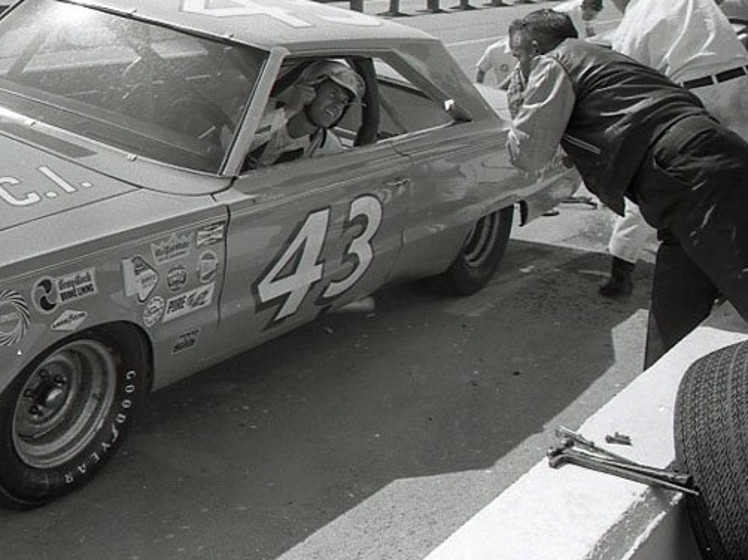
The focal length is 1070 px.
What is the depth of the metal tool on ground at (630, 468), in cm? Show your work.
Edges: (548, 449), (693, 480)
Actual span ~ 32.4 cm
Span in the image = sqrt((693 - 548)**2 + (480 - 449)**2) = 148 px
Depth = focal length * actual span / span in the image = 1070 * 32.4 / 148 = 234.2 cm
